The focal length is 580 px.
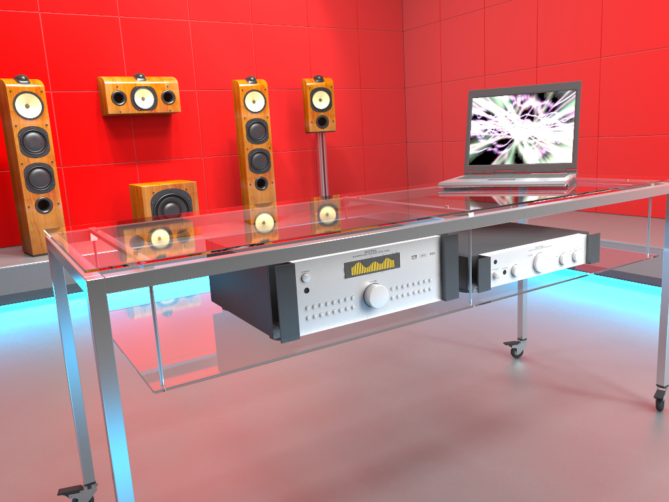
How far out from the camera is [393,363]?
86.3 inches

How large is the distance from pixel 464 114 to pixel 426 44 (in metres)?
0.78

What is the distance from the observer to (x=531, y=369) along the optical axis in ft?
6.79

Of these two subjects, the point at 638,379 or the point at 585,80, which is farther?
the point at 585,80

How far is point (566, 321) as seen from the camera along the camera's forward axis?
2543 mm

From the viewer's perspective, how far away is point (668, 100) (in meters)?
3.40

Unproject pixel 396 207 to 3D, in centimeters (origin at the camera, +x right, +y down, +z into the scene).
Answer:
(14, -10, 131)

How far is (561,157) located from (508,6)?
3.01m

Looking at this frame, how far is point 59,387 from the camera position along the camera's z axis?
2.14 metres

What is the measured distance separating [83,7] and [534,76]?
3.16m

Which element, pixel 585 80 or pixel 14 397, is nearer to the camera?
pixel 14 397

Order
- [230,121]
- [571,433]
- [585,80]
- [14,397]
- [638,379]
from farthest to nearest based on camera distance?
[230,121], [585,80], [14,397], [638,379], [571,433]

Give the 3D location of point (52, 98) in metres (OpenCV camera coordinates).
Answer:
(-1.89, -1.02, 3.88)

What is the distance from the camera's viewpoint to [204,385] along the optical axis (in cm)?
209

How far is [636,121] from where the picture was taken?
141 inches

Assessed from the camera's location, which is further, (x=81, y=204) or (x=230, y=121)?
(x=230, y=121)

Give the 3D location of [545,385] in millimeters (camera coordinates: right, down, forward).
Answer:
(703, 450, 1933)

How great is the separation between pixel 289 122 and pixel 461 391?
336 centimetres

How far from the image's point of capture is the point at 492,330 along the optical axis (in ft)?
8.16

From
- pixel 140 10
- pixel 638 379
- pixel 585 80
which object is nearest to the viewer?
pixel 638 379

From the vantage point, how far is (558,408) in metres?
1.78

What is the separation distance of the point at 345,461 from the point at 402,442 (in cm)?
18

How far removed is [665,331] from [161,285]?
282 cm
